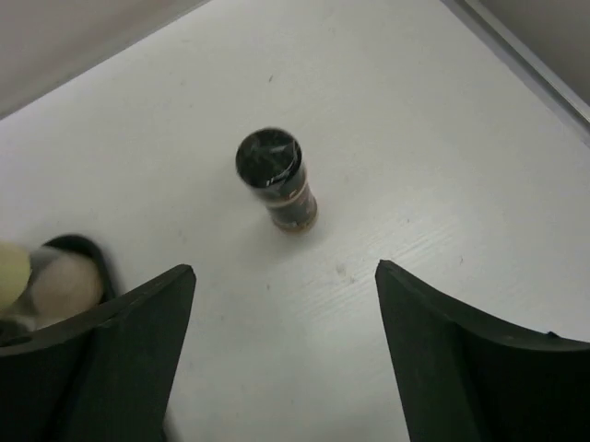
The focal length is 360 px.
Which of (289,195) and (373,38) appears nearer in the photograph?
(289,195)

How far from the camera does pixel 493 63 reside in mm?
329

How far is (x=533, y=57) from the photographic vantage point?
0.327 m

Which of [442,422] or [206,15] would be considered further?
[206,15]

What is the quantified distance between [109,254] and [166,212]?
0.065 meters

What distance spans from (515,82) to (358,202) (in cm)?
18.0

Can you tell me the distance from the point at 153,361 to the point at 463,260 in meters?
0.246

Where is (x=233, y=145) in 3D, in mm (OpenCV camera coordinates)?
(-60, -75, 347)

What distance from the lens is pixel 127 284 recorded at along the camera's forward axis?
0.321 m

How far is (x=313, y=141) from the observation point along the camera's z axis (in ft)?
1.097

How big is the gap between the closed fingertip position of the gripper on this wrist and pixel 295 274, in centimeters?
15.2

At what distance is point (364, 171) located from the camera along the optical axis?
317mm

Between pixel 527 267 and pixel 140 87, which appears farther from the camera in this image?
pixel 140 87

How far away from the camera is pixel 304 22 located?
379 mm

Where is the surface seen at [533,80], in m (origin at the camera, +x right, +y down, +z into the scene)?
(0.211, -0.128, 0.319)

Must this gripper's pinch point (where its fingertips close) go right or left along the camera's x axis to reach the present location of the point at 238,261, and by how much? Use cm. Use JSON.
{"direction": "left", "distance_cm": 4.5}

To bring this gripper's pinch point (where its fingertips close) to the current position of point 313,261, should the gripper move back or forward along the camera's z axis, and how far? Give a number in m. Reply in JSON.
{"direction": "forward", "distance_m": 0.151}

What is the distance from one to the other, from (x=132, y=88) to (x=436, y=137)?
31.8 cm

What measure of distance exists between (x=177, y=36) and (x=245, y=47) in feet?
0.283

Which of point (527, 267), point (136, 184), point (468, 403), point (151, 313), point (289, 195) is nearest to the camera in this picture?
point (468, 403)

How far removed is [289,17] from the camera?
0.385m

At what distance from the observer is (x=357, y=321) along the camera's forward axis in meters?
0.281

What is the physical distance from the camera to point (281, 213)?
262mm

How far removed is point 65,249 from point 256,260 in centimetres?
17.2

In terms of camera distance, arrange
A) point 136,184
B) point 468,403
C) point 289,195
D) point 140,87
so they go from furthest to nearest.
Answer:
point 140,87 → point 136,184 → point 289,195 → point 468,403

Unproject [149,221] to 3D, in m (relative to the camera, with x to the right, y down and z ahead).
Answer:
(-0.137, -0.003, 0.337)

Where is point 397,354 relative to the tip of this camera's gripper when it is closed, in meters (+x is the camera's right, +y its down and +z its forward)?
(0.039, 0.025, -0.026)
